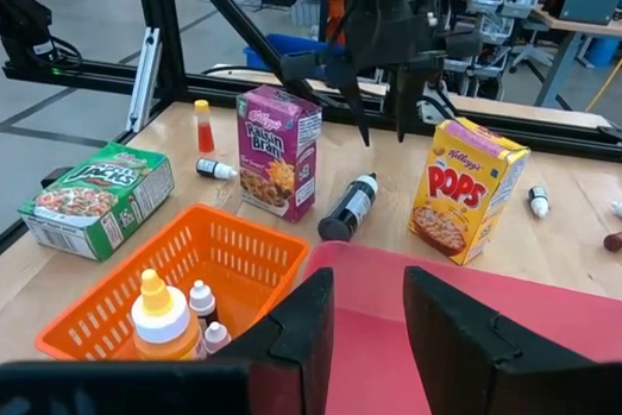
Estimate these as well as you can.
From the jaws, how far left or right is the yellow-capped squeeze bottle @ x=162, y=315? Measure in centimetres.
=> About 9.7 cm left.
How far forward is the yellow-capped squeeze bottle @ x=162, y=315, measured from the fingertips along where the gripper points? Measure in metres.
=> 0.070 m more.
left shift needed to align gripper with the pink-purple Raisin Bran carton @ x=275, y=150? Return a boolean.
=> true
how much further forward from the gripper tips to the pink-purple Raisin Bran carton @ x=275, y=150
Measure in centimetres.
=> Approximately 26.7 cm.
